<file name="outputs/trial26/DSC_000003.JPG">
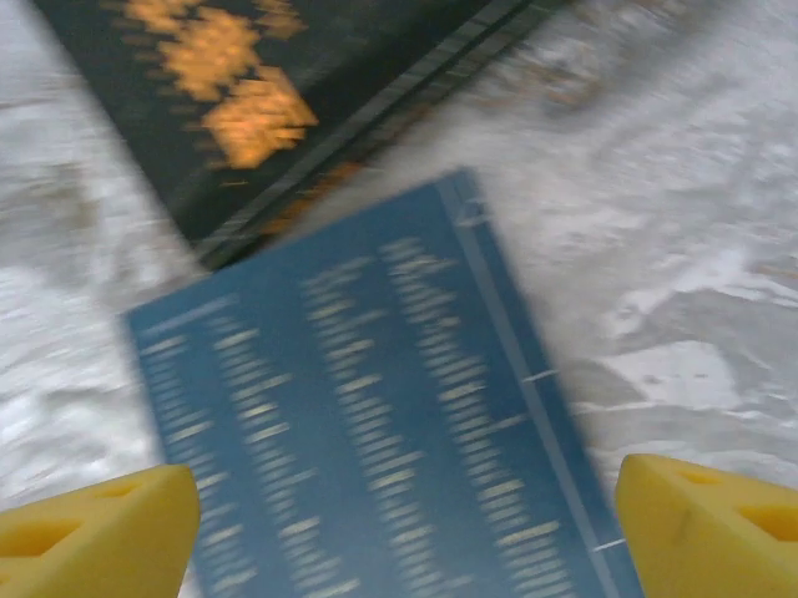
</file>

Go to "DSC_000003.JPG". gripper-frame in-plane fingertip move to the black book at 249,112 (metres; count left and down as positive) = 0.051, -0.058
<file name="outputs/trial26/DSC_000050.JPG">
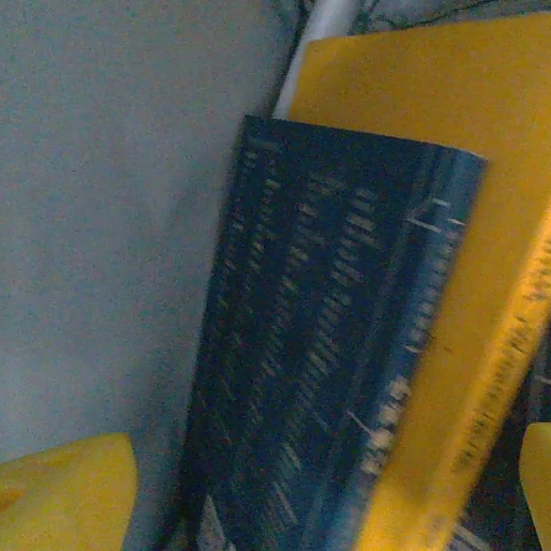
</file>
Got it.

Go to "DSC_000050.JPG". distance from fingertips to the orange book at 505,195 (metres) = 0.063
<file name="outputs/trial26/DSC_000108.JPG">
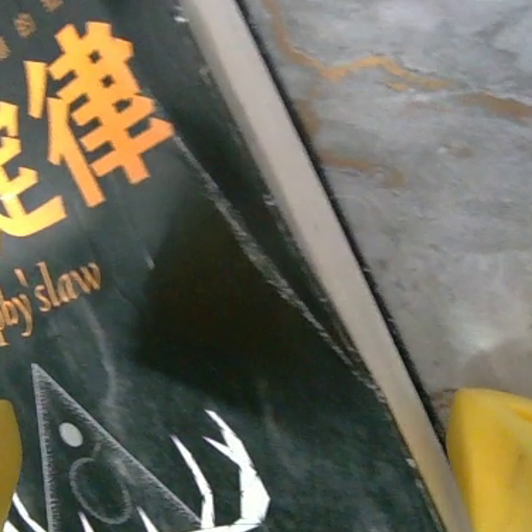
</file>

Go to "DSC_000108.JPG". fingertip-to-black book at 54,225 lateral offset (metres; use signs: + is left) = 0.038
